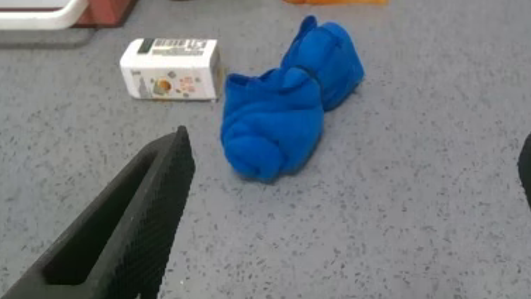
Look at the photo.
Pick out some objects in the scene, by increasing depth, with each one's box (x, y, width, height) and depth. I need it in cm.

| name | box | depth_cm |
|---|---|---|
| blue cloth | [221, 68, 103, 114] | 32.0 |
| blue cloth | [282, 16, 81, 95] | 37.0 |
| white eraser | [120, 38, 103, 62] | 38.1 |

